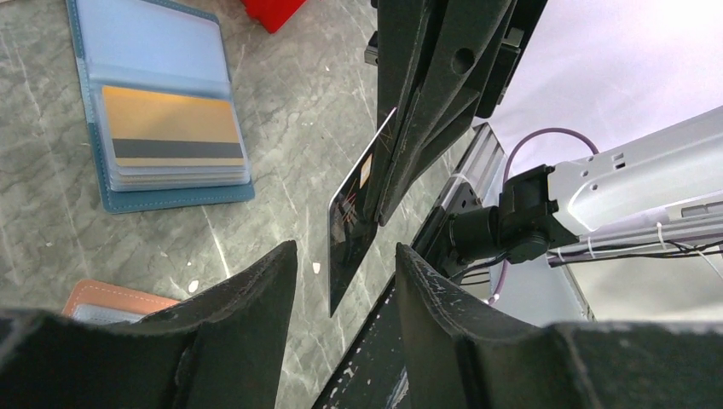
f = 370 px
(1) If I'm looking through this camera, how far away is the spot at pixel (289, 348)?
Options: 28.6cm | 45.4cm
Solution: 28.6cm
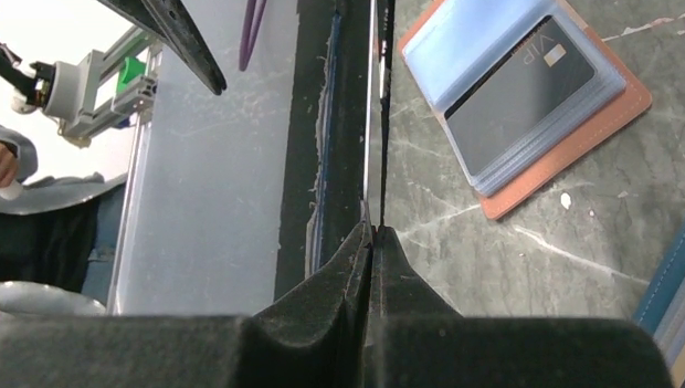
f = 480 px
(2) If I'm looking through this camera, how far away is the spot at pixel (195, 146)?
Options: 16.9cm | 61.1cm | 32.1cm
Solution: 61.1cm
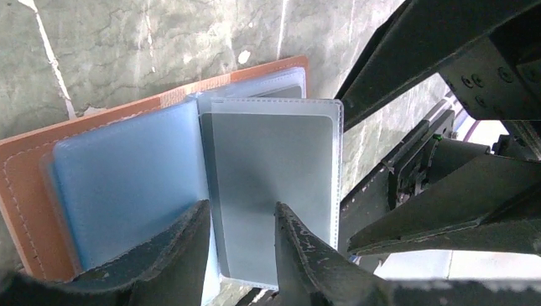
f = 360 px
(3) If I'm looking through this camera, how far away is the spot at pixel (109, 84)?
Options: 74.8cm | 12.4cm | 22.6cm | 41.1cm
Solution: 12.4cm
